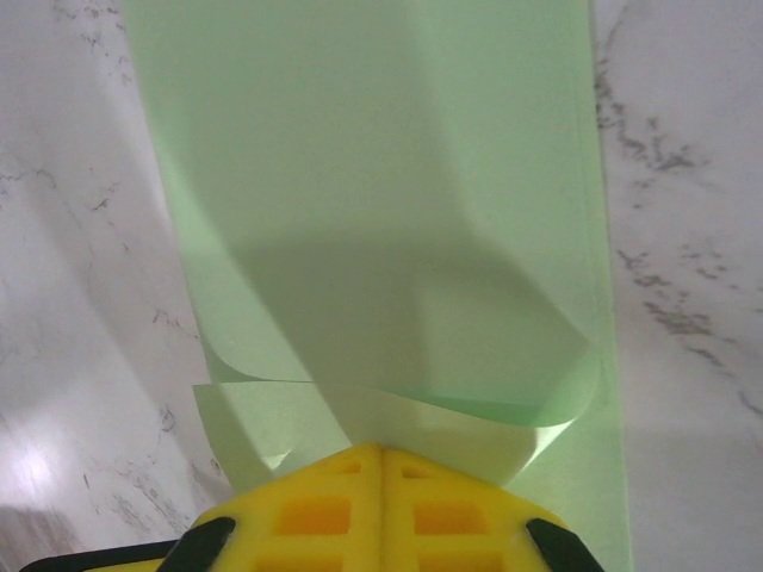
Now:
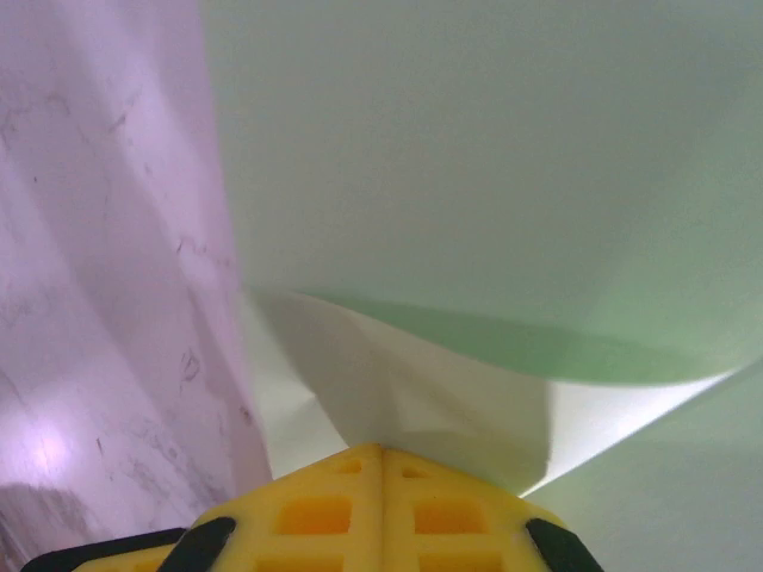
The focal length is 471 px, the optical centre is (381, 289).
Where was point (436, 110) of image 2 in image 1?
[353, 247]
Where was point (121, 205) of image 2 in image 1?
[103, 274]
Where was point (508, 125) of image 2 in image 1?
[404, 269]
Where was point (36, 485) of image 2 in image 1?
[24, 512]
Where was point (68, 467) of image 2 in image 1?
[56, 498]
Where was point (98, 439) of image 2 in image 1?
[85, 475]
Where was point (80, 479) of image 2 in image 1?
[67, 510]
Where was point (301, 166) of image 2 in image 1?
[252, 270]
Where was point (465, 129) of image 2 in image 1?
[374, 266]
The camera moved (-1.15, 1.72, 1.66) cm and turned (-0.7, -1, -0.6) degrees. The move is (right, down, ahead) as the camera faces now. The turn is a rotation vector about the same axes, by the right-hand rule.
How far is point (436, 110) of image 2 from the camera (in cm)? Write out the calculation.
In image 1: (353, 247)
Lens distortion: small
Corrected for the turn = (353, 247) rotated by (0.7, 1, 0.6) degrees = (362, 241)
Shift in y = 241 - 110 = 131 px
Pixels from centre = 241 - 289 = -48 px
Depth = (focal length * move down - pixels from centre * move ahead) / shift = (471 * 1.72 - (-48) * 1.66) / 131 = (810.12 - (-79.68)) / 131 = 889.8 / 131 = 6.8 cm
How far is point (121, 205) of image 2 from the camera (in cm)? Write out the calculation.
In image 1: (103, 274)
Lens distortion: small
Corrected for the turn = (103, 274) rotated by (0.7, 1, 0.6) degrees = (114, 266)
Shift in y = 266 - 205 = 61 px
Pixels from centre = 266 - 289 = -23 px
Depth = (focal length * move down - pixels from centre * move ahead) / shift = (471 * 1.72 - (-23) * 1.66) / 61 = (810.12 - (-38.18)) / 61 = 848.3 / 61 = 13.9 cm
